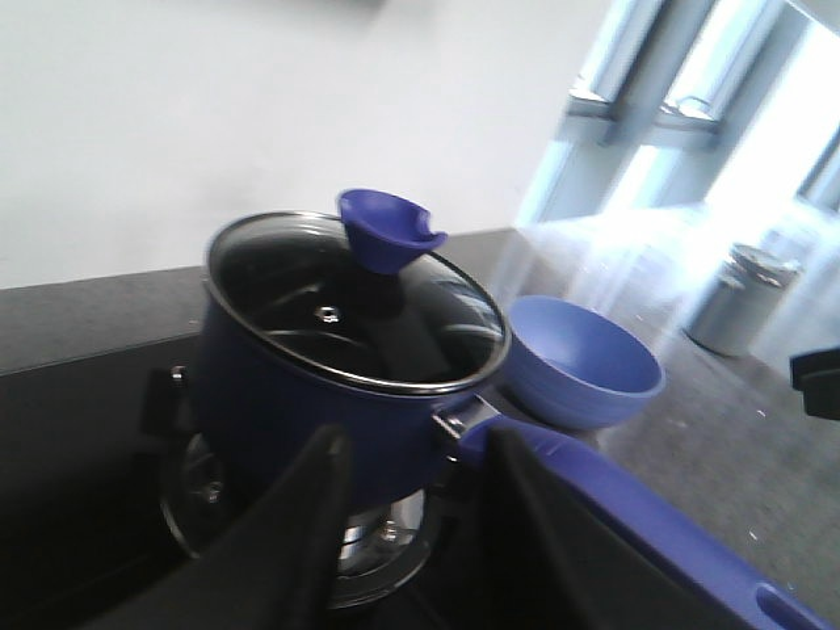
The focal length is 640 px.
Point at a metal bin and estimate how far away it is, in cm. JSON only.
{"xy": [743, 294], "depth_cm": 78.2}
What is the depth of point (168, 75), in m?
0.480
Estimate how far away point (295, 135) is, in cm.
59.4
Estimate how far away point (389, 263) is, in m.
0.321
